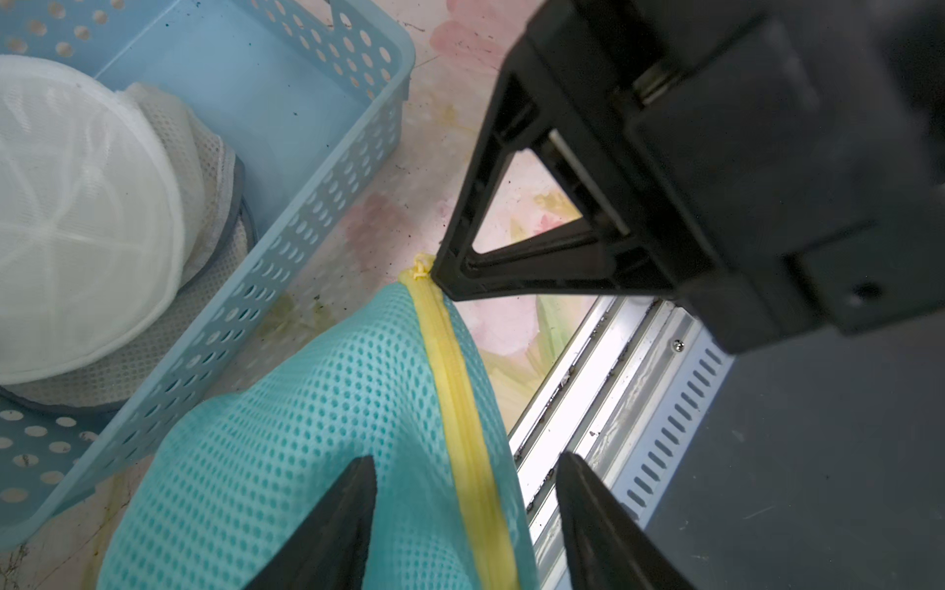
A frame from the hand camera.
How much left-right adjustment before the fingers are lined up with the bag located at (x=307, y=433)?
About 0.045 meters to the left.
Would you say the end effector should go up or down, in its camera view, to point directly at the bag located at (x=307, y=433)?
Head up to aim at the bag located at (x=307, y=433).
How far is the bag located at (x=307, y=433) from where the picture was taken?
0.094 meters from the camera.
